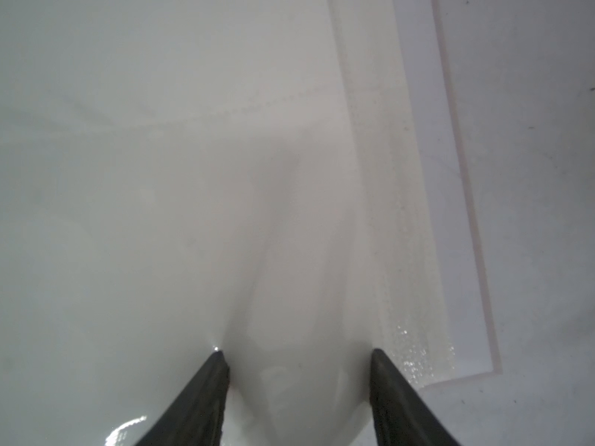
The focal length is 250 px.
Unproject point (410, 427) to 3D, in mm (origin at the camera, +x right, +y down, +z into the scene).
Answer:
(28, 46, 61)

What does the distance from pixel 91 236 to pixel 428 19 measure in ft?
0.518

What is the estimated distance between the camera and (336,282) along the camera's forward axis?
0.345 feet

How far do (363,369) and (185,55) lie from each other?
0.139m

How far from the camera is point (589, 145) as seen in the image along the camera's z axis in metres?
0.111

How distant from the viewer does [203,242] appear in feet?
0.324

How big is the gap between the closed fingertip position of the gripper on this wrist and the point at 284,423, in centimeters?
3.1

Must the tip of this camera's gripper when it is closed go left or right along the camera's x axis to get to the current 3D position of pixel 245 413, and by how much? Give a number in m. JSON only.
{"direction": "left", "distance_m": 0.022}

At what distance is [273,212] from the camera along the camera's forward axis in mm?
101

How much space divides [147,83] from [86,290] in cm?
7.7

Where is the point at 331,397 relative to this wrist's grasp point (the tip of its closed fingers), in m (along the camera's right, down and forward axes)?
(0.015, 0.019, 0.012)

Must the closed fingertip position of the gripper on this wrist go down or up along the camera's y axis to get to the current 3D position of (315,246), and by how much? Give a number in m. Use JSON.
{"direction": "up", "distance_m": 0.041}

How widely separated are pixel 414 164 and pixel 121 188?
0.385ft

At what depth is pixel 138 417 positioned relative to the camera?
0.098m

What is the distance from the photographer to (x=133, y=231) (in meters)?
0.096

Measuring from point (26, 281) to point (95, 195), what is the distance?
3.9 centimetres

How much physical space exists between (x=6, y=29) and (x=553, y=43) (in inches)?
8.72

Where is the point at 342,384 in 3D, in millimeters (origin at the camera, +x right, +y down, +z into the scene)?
(19, 65, 107)

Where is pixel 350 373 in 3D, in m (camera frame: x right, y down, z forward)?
(0.023, 0.060, 0.107)

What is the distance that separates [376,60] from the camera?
0.102 metres

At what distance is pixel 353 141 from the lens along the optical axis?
0.335 feet

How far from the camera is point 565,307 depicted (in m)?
0.112
